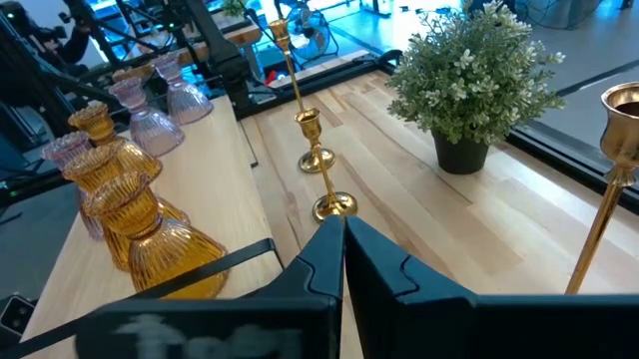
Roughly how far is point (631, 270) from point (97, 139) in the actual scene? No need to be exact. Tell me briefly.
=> Roughly 56 centimeters in a straight line.
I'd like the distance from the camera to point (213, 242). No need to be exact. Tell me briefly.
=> Depth: 24 centimeters.
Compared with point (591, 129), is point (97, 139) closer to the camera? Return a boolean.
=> True
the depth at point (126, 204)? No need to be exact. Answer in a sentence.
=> The depth is 18 centimeters.
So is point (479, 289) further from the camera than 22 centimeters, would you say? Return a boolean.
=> True
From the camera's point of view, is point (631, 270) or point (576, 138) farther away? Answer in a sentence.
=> That would be point (576, 138).
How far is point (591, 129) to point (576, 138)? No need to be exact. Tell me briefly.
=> Best guess: 12 centimeters.
